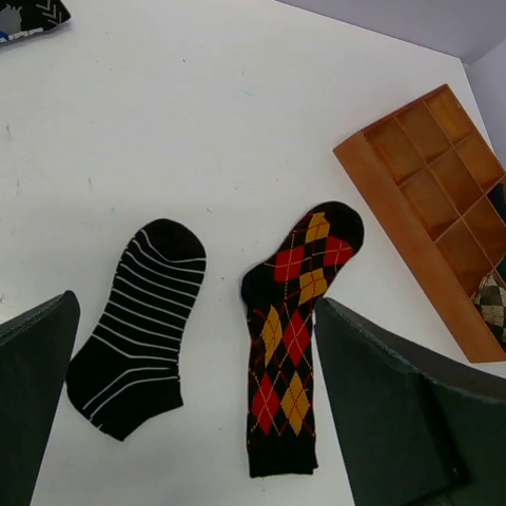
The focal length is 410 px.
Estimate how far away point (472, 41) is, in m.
0.76
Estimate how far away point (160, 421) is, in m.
0.36
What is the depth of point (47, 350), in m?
0.12
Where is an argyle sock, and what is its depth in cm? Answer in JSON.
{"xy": [281, 290], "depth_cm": 44.2}
